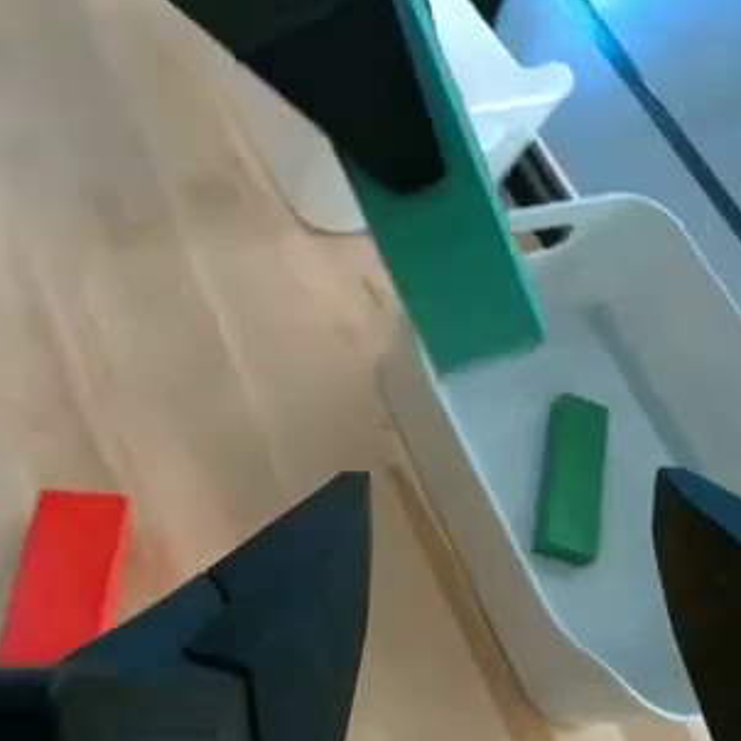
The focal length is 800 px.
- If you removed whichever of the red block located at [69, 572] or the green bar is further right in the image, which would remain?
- The red block
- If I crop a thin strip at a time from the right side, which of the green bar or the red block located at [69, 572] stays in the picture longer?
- The red block
